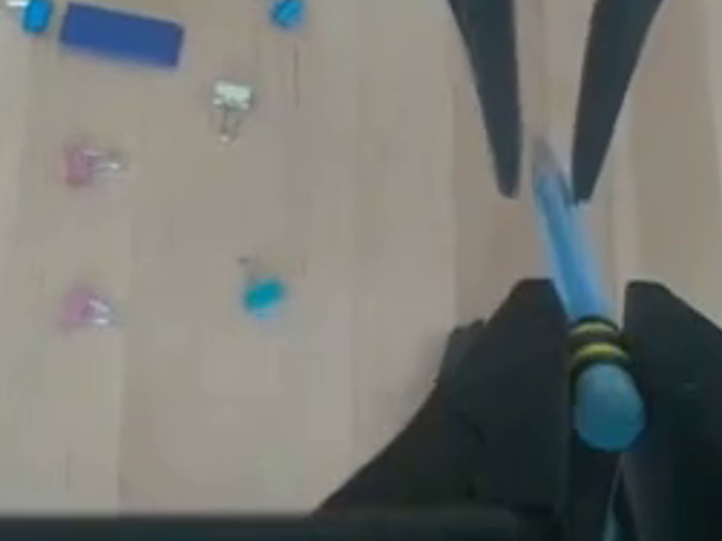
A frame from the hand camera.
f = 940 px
> What is the distance between the camera and the spot at <323, 125>?
43.2 cm
> Can you tell how far the spot at <703, 70> is from the camera?
47.0 cm
> Distance between the spot at <323, 125> and the spot at <205, 162> please
5.5 cm
> Say how far the spot at <266, 317> is from the spot at <185, 93>.
10.7 cm
> Find the depth of the spot at <205, 162>.
42.1 cm
> From where this photo was taken, how far away is the spot at <266, 317>?
41.3 cm
> distance camera the spot at <107, 464>
39.2 cm
